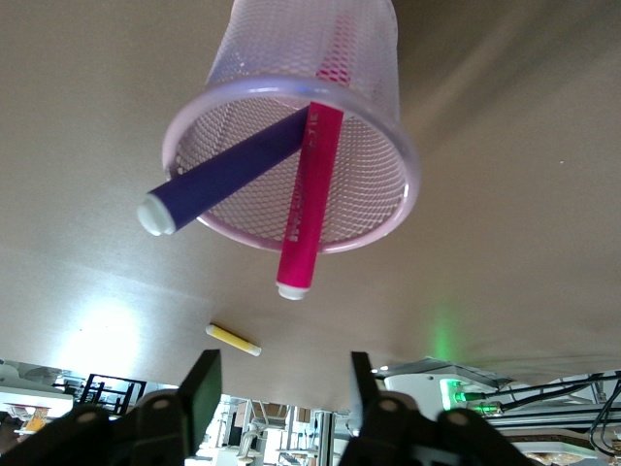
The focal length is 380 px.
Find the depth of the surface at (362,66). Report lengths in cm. 12.4
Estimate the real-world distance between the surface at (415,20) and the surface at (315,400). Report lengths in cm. 115.1
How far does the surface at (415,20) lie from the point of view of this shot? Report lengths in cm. 17.5
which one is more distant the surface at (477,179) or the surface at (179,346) surface at (179,346)
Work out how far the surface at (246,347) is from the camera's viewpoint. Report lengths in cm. 65.3
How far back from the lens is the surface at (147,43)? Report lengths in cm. 19.7
